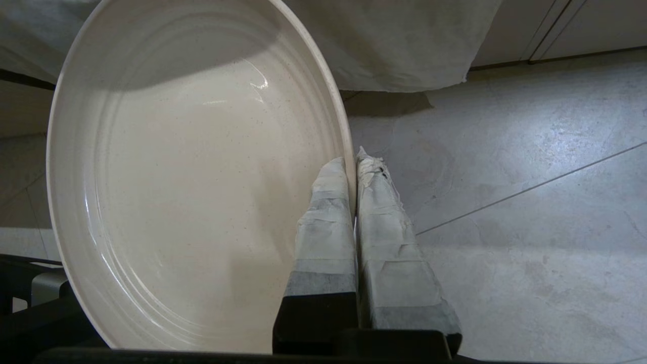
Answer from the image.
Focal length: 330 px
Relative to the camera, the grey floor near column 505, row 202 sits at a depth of 62 centimeters.
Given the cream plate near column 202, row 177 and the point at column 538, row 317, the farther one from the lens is the point at column 538, row 317.
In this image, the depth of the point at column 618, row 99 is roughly 56 centimeters.
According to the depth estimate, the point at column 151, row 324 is 19 centimeters from the camera.
